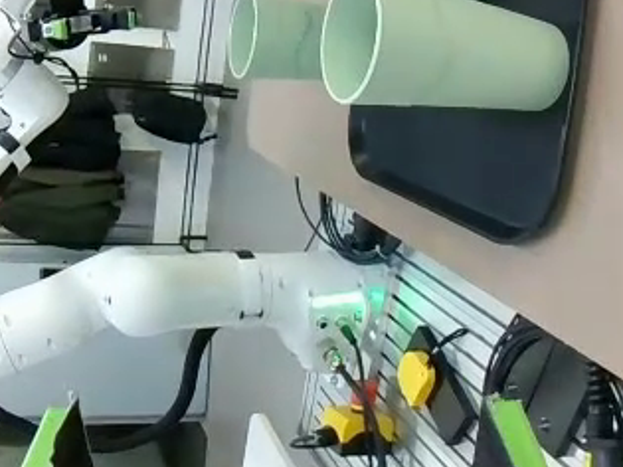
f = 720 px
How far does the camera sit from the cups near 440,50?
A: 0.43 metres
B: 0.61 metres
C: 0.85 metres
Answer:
A
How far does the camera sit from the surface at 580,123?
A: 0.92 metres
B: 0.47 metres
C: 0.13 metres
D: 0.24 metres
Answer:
B
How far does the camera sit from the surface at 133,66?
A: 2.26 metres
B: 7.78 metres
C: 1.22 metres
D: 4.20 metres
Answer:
D
